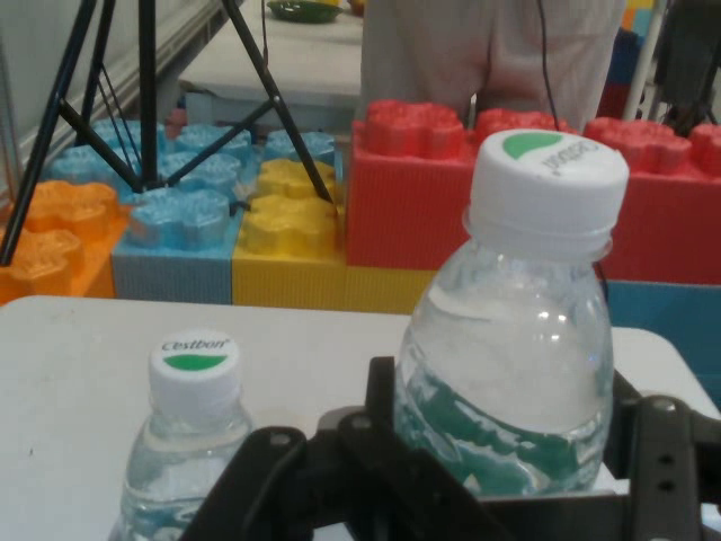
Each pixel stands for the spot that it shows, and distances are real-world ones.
Question: Compute the norm of the vector from point x=108, y=192 to point x=98, y=498. Answer in a sentence.
Answer: Measured point to point, point x=108, y=192 and point x=98, y=498 are 60.5 cm apart.

Question: Find the distance between point x=42, y=502 and the camera. Answer in a sentence.
Answer: Seen from the camera, point x=42, y=502 lies at a depth of 41.4 cm.

Question: How distant is point x=42, y=502 from point x=252, y=147? Answer in a sentence.
Answer: The vector from point x=252, y=147 to point x=42, y=502 has a length of 88.8 cm.

Question: How much farther than point x=179, y=410 is point x=108, y=192 from the camera? Answer in a sentence.
Answer: The camera's distance to point x=108, y=192 is greater than its distance to point x=179, y=410 by 70.1 cm.

